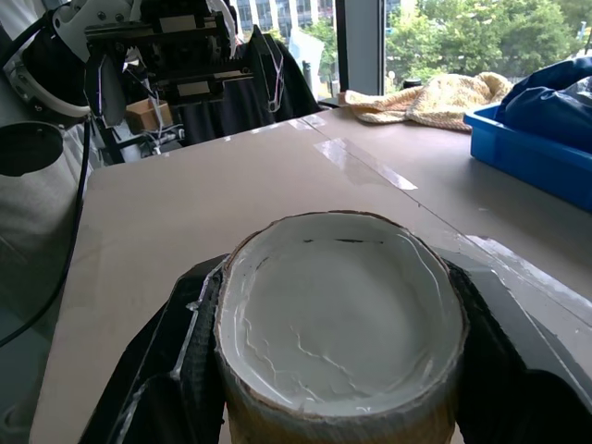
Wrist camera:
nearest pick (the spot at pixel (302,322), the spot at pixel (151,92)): The spot at pixel (302,322)
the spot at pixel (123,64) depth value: 8 inches
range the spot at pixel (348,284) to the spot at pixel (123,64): 8 inches
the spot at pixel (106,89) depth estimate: 7 inches
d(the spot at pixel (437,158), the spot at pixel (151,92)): 15 inches
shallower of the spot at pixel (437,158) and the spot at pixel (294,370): The spot at pixel (294,370)
